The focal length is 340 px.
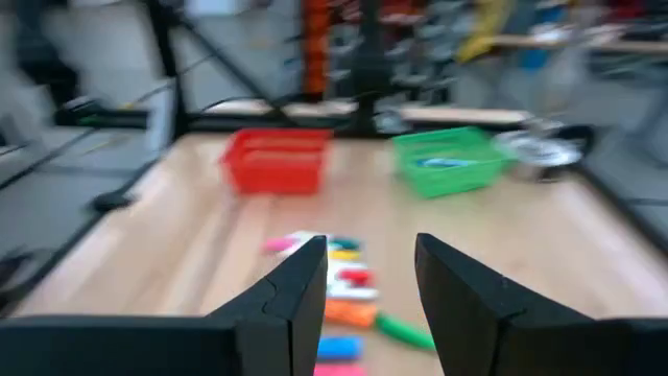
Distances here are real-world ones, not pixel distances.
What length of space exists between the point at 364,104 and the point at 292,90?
2270 millimetres

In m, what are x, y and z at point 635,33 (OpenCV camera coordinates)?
(1.773, -0.924, 1.978)

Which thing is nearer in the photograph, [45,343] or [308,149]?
[45,343]

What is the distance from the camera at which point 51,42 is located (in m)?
0.616

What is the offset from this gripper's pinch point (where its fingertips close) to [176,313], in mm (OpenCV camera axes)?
(-169, 105, 225)

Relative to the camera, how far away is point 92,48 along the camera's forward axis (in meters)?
3.910

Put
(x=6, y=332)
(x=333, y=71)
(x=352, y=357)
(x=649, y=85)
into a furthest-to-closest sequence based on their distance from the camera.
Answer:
1. (x=649, y=85)
2. (x=333, y=71)
3. (x=352, y=357)
4. (x=6, y=332)

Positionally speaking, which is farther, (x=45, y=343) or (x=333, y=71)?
(x=333, y=71)

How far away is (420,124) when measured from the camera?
2.255 ft

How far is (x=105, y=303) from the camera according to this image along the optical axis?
342 millimetres

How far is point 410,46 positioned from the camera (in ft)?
6.761

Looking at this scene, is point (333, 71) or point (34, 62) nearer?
point (34, 62)

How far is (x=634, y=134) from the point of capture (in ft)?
8.387

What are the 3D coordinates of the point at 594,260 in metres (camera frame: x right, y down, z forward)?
(0.314, 0.085, 0.404)

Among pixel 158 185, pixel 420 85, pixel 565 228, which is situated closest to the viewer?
pixel 565 228

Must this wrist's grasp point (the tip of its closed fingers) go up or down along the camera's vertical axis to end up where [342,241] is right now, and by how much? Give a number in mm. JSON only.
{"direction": "down", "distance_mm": 44}

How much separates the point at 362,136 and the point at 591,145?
1.428ft

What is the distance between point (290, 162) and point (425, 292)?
19.55 inches

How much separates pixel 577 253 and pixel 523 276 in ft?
0.307

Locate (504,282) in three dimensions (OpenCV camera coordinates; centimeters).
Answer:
(3.6, 2.0, 7.1)

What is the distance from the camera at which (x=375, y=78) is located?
1.959 feet

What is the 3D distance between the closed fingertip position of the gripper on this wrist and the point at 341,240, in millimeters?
302

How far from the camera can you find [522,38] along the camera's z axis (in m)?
1.953

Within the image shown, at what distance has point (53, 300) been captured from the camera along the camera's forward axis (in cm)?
34.4

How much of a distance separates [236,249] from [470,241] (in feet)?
0.960

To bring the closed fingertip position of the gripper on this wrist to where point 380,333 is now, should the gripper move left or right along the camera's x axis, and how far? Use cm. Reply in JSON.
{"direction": "right", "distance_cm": 3.2}

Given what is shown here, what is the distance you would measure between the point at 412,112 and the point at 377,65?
0.676 ft
